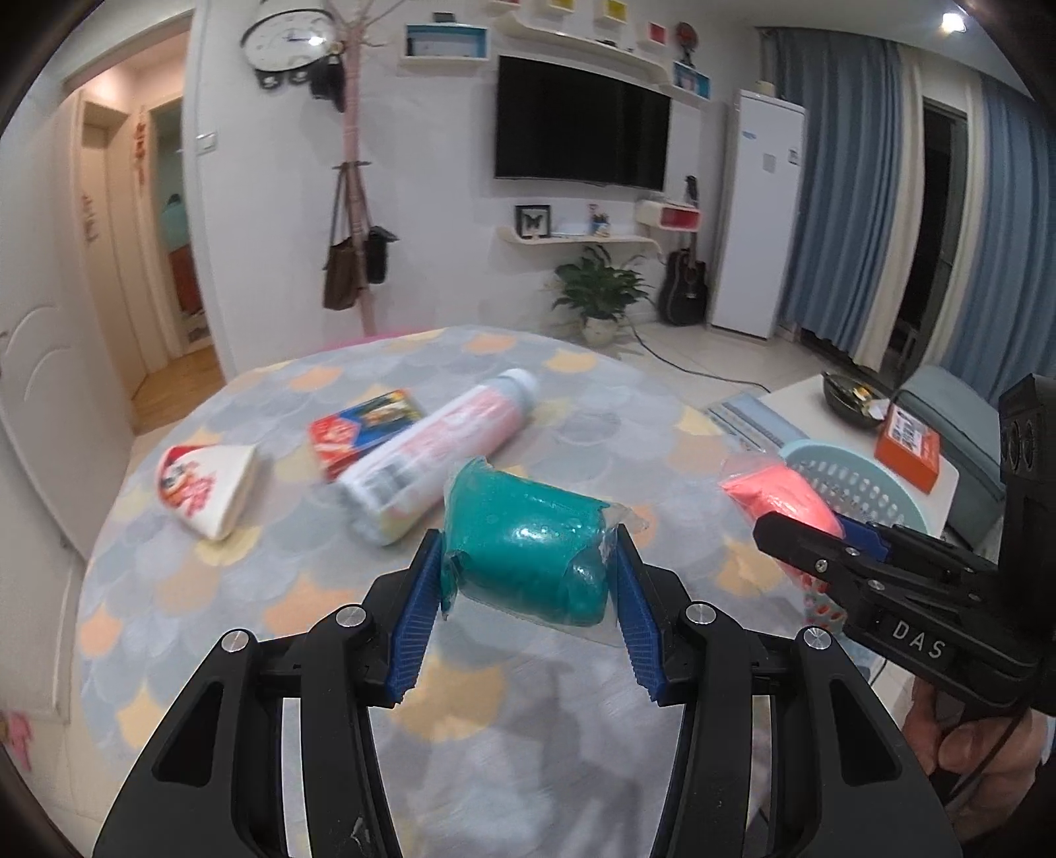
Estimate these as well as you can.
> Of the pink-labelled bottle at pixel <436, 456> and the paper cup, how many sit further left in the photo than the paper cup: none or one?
none
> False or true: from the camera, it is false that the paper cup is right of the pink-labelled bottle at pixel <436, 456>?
true
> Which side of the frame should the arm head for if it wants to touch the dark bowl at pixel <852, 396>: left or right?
right
